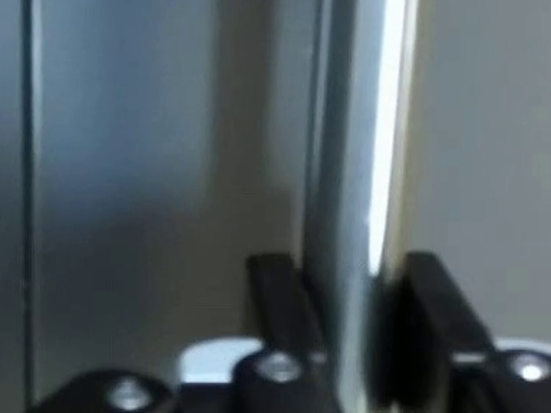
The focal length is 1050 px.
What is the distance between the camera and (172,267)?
0.569ft

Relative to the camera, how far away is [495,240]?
11.09 inches

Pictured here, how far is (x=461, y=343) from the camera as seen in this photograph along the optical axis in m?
0.143

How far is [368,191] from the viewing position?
0.498 feet

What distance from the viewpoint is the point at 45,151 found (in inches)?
5.72

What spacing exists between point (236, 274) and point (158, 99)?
1.55 inches

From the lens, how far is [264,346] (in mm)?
136

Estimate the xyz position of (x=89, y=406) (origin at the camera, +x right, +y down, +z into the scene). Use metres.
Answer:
(-0.021, 0.022, 0.116)

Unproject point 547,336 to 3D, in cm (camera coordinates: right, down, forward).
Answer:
(7.9, 3.9, 32.4)

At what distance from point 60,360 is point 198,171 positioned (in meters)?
0.038

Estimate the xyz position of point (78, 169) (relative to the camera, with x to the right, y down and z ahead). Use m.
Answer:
(-0.029, -0.005, 0.151)

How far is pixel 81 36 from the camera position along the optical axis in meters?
0.146

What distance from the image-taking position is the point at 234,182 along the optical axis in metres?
0.179

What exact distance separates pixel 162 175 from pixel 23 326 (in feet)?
0.108

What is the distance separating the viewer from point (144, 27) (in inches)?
6.10
